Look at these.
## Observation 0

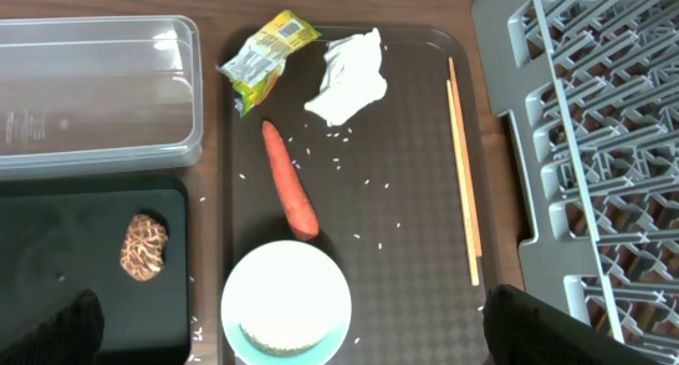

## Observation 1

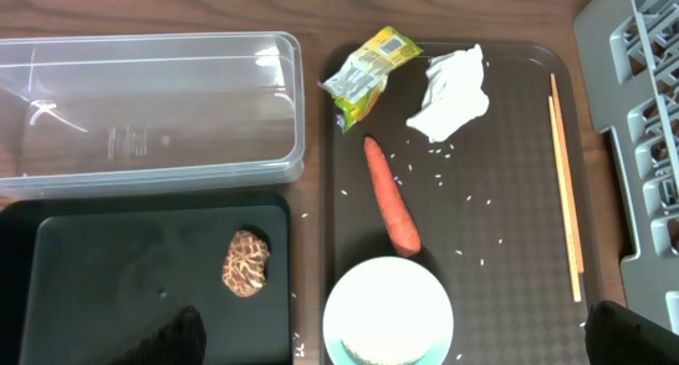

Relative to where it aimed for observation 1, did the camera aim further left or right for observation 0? right
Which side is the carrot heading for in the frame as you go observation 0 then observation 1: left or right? right
